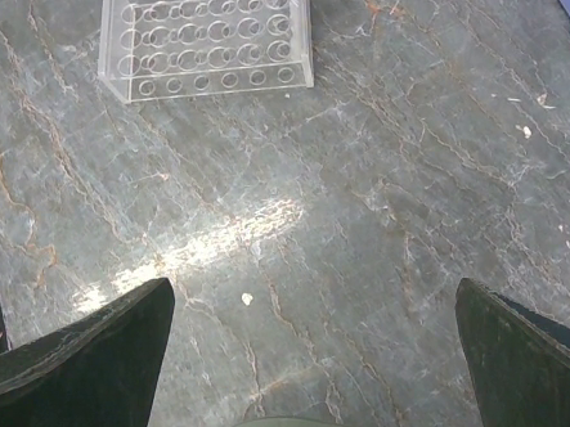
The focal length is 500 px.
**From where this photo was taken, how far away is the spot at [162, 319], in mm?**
The depth is 145 mm.

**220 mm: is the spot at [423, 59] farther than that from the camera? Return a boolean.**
true

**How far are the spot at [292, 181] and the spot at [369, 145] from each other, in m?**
Best guess: 0.054 m.

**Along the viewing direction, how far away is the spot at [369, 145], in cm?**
Depth: 32.0 cm.

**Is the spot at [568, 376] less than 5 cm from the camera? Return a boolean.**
false

